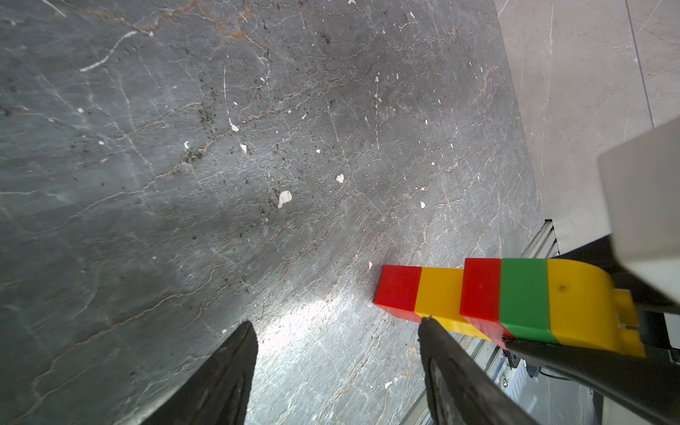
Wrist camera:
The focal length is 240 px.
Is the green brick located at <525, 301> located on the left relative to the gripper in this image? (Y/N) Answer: N.
